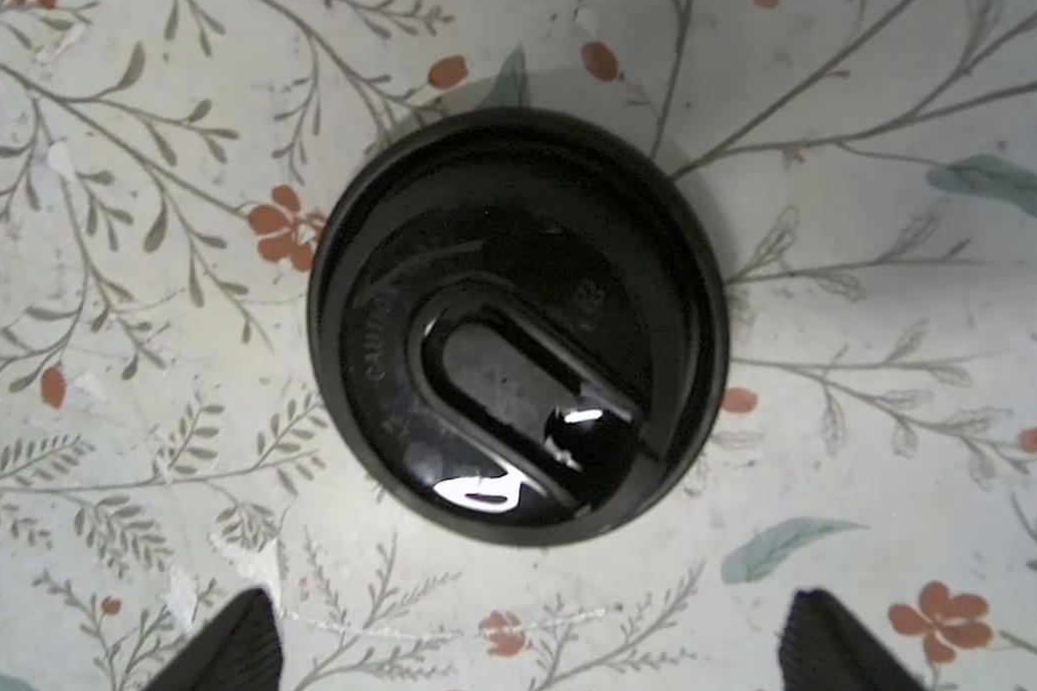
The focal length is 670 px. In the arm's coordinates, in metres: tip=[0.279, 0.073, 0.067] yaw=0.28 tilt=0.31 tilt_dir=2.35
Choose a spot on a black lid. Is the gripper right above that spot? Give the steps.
Black lid: at (520, 338)
Where the gripper would land: (573, 494)
Offset right in the picture ≈ -0.011 m
Offset up in the picture ≈ 0.028 m
Picture right, in the arm's axes = (cos(yaw), sin(yaw)) = (cos(0.28), sin(0.28)) = (0.961, 0.276)
Picture up, in the arm's axes = (-sin(yaw), cos(yaw)) = (-0.276, 0.961)
Move = offset right × picture right + offset up × picture up = -0.011 × (0.961, 0.276) + 0.028 × (-0.276, 0.961) = (-0.018, 0.024) m
Target = tip + move = (0.279, 0.073) + (-0.018, 0.024) = (0.261, 0.097) m
Length of the move = √((-0.018)² + 0.024²) = 0.030 m
Lined up (within 0.02 m)? 0.030 ≥ 0.02, so no
